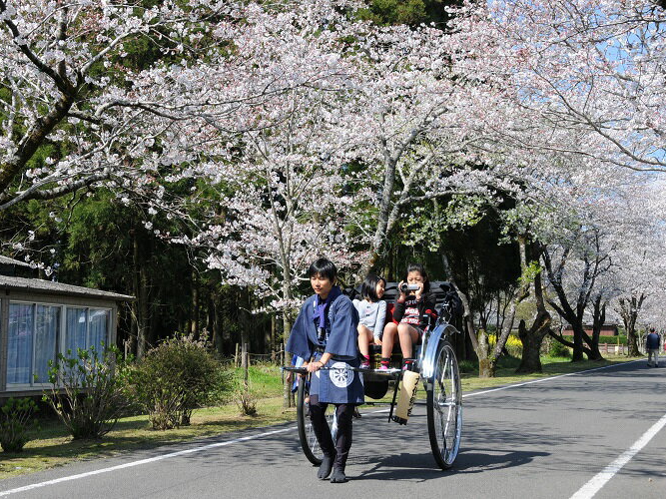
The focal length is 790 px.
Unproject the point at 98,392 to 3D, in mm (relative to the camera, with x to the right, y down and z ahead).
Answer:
(-3350, 2046, 11170)

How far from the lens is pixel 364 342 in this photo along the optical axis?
839 centimetres

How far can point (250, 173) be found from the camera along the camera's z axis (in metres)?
20.3

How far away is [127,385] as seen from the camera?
11926mm

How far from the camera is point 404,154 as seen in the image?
2414 cm

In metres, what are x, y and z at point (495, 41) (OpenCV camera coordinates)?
(3.46, -4.43, 16.84)

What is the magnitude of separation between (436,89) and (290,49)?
5961 mm

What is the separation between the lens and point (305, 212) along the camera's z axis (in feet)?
69.8

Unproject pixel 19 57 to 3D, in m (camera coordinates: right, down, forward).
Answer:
(-4.47, -2.74, 11.13)

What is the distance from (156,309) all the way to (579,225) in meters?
18.3

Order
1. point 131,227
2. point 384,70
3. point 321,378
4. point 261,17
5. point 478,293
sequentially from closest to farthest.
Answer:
1. point 321,378
2. point 261,17
3. point 384,70
4. point 131,227
5. point 478,293

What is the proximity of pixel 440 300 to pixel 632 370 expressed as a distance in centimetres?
2967

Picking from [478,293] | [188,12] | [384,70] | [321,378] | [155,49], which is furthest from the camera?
[478,293]

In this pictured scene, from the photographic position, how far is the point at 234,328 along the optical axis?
129 feet

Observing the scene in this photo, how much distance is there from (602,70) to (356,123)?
24.4 ft

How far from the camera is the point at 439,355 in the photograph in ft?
25.8

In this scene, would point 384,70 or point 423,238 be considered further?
point 423,238

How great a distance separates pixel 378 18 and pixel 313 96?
982 cm

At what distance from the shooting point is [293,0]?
570 inches

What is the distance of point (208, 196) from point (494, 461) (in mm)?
17912

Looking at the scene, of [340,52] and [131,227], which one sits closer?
[340,52]

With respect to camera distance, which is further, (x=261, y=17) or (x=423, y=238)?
(x=423, y=238)

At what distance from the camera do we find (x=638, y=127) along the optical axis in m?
14.1
